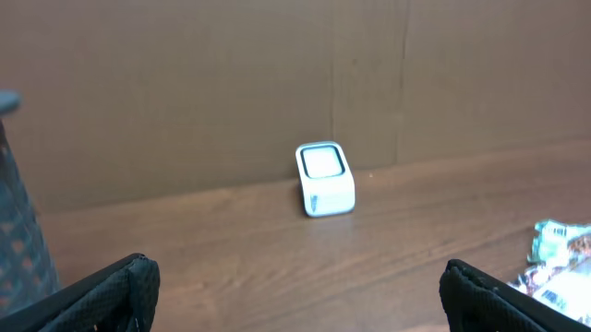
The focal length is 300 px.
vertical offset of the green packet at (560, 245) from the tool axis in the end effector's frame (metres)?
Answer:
Move the gripper 0.186 m down.
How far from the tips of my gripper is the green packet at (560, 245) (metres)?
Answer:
0.448 m away.
